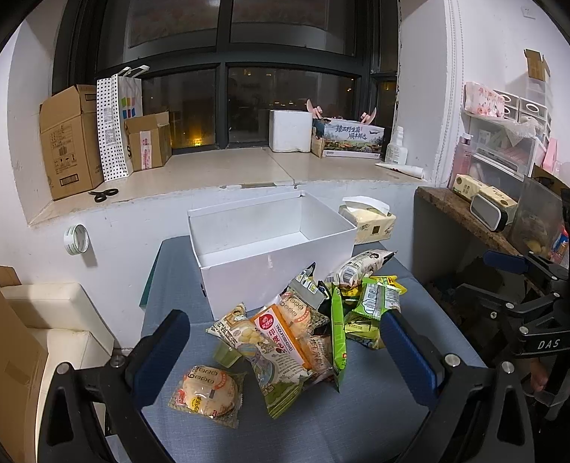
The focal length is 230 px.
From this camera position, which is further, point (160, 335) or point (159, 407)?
point (159, 407)

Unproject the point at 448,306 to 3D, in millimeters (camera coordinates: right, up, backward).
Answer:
(848, -376, -926)

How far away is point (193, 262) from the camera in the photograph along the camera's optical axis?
494 mm

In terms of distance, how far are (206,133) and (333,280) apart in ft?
2.988

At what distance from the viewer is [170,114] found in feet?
2.874

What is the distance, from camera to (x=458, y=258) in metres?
1.090

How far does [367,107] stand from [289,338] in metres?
1.181

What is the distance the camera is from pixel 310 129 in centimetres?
90.1

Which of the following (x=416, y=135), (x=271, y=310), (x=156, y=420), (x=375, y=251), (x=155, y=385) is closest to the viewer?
(x=155, y=385)

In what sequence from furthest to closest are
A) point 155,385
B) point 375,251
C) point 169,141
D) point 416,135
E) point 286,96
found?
point 286,96 > point 169,141 > point 416,135 > point 375,251 > point 155,385

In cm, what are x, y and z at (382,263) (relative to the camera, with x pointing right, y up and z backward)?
(20.1, -6.4, -44.1)

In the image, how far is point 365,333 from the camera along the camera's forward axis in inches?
11.49

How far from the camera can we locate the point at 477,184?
595mm

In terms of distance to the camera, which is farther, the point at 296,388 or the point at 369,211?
the point at 369,211

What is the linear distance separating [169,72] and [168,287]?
94.8 cm

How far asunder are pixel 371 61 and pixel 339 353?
1.294 m

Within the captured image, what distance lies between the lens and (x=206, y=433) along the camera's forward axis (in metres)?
0.194

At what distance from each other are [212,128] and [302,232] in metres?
0.721

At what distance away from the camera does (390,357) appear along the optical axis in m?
0.301

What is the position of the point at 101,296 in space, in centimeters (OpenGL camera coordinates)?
(-65.8, -21.9, -60.4)

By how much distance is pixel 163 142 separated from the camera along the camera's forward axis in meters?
0.769

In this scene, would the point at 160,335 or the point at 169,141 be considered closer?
the point at 160,335

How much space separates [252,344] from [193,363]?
4.47 inches
